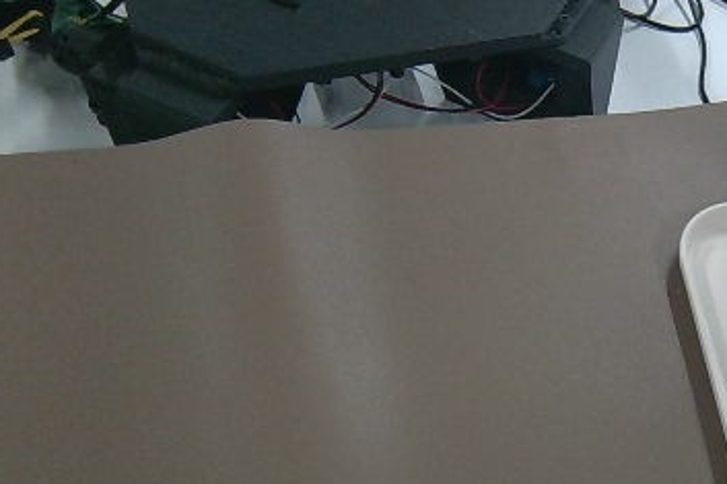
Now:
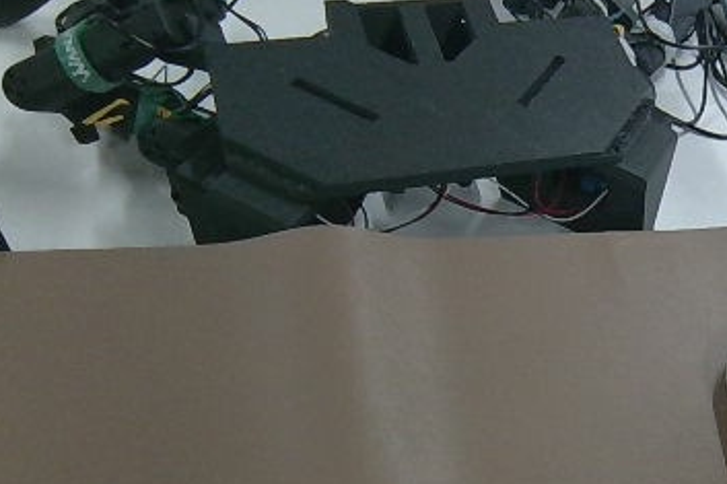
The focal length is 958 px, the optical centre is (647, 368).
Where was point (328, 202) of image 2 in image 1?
[249, 96]
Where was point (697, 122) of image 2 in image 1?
[650, 15]
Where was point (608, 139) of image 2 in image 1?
[548, 20]
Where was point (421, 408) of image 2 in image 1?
[357, 302]
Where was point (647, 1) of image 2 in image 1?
out of view
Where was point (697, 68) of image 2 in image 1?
out of view
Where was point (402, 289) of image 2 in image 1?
[333, 182]
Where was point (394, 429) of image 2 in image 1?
[329, 324]
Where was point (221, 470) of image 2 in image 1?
[147, 372]
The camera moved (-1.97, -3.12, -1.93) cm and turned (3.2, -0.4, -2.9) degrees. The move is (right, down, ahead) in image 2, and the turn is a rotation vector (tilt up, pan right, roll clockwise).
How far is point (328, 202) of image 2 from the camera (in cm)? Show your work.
In image 1: (249, 96)
Lens distortion: small
Without the rotation = (249, 96) rotated by (-3.2, 0.4, 2.9) degrees = (275, 134)
Disparity in y = 134 − 202 = -68 px
Pixels from centre = 134 − 368 = -234 px
Depth = (focal length × move down − pixels from centre × move ahead) ÷ disparity = (958 × (-3.12) − (-234) × (-1.93)) ÷ (-68) = (-2988.96 − 451.62) ÷ (-68) = -3440.58 ÷ (-68) = 50.6 cm
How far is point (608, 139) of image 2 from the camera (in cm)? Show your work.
In image 1: (548, 20)
Lens distortion: small
Without the rotation = (548, 20) rotated by (-3.2, 0.4, 2.9) degrees = (573, 75)
Disparity in y = 75 − 139 = -64 px
Pixels from centre = 75 − 368 = -293 px
Depth = (focal length × move down − pixels from centre × move ahead) ÷ disparity = (958 × (-3.12) − (-293) × (-1.93)) ÷ (-64) = (-2988.96 − 565.49) ÷ (-64) = -3554.45 ÷ (-64) = 55.5 cm
